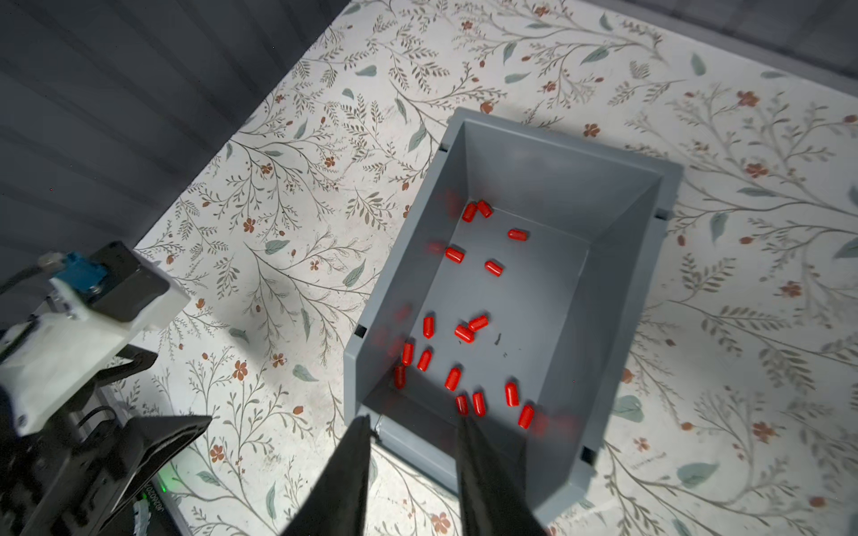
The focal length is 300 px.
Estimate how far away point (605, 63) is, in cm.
34.7
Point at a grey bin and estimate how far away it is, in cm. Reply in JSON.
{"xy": [591, 196], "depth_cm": 23.6}
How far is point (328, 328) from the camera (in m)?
0.325
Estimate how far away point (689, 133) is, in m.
0.307
